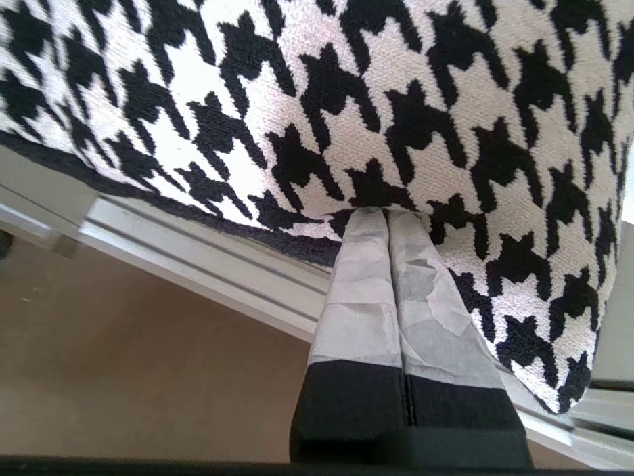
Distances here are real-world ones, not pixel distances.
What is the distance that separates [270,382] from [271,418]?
5.1 centimetres

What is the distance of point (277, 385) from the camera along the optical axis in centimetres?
67.4

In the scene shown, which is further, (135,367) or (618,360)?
(135,367)

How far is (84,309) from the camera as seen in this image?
74.4 cm

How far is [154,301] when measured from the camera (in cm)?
72.9

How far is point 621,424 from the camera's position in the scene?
0.406 meters

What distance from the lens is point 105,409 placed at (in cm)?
70.2

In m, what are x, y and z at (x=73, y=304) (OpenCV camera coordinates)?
(-0.402, 0.110, 0.749)

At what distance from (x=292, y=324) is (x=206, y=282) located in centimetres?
14.3

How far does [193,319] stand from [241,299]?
0.121m

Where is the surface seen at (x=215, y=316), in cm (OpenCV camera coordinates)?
(-16.1, 12.6, 71.1)

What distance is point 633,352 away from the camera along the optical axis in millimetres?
457

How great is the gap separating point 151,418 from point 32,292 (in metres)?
0.299

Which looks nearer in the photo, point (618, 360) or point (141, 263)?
point (618, 360)

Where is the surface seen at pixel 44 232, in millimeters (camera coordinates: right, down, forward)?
(-380, -7, 637)

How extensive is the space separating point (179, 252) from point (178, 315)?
4.62 inches

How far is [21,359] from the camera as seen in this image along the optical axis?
0.744 m

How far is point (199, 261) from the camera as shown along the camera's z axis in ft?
2.172

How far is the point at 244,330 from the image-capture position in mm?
701

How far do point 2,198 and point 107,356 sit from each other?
29.7 cm
